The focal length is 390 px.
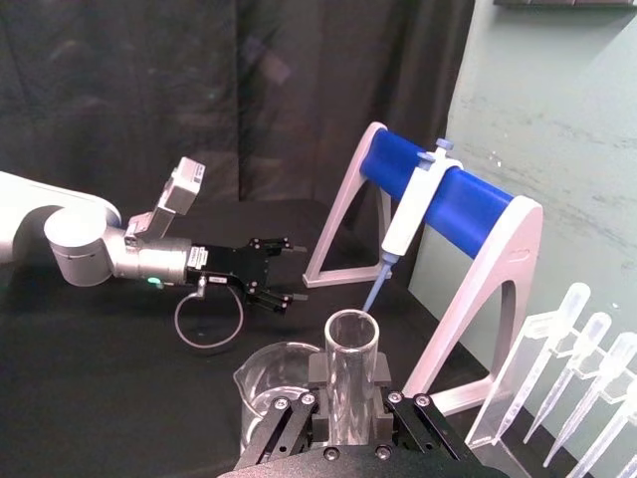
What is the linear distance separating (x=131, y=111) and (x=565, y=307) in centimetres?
76.1

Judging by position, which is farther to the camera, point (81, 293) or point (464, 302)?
point (81, 293)

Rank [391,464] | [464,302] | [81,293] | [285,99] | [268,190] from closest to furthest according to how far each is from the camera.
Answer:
[391,464] → [464,302] → [81,293] → [285,99] → [268,190]

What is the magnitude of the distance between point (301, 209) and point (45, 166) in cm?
51.8

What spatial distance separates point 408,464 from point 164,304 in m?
0.535

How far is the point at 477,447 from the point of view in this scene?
0.423m

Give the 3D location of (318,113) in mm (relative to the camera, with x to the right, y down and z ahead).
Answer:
(3, -282, 870)

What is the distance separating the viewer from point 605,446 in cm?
30.7

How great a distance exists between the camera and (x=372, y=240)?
1.071 meters

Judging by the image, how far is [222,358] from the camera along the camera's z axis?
0.495m

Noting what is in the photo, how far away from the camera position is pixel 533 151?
0.743 metres

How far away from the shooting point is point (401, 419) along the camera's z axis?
0.423 feet

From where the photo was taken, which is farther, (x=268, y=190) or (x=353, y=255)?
(x=268, y=190)

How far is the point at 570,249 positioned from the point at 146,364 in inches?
27.78

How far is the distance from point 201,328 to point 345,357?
0.448 metres

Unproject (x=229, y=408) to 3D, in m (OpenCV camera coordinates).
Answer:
(-0.098, 0.188, 0.434)

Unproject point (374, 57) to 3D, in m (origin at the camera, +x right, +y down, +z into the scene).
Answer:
(0.123, -0.392, 0.836)

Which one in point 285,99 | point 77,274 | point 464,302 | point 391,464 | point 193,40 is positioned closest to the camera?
point 391,464

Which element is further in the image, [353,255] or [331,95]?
[331,95]

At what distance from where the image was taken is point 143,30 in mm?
683

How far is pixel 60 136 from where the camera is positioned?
724 mm

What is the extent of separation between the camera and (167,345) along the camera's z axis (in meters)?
0.502

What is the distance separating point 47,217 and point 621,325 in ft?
2.764
